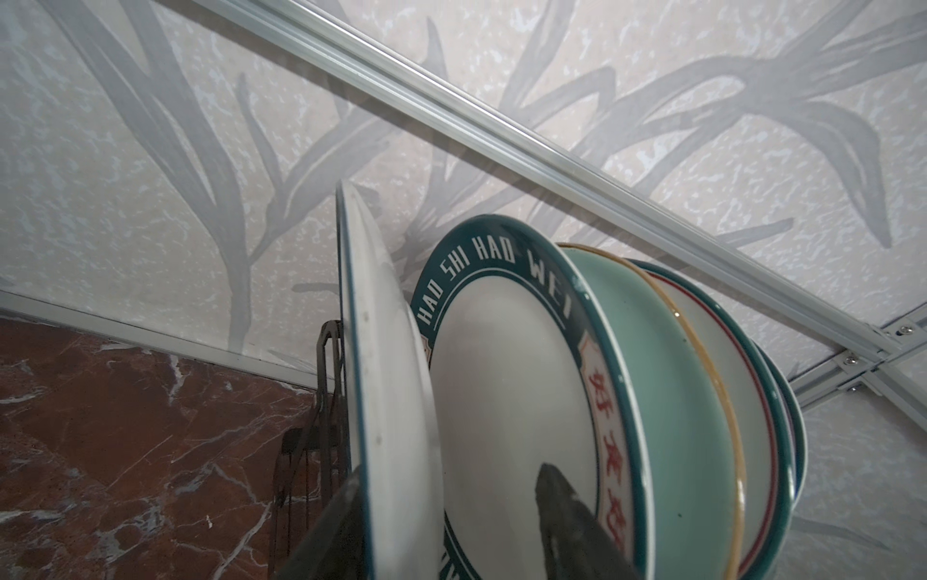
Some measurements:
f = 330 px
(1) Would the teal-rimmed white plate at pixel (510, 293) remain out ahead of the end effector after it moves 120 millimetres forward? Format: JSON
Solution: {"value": false}
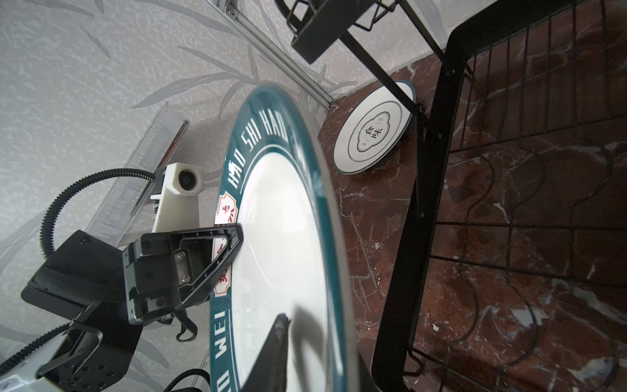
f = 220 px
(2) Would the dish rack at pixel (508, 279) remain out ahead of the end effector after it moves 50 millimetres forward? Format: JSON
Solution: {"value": true}
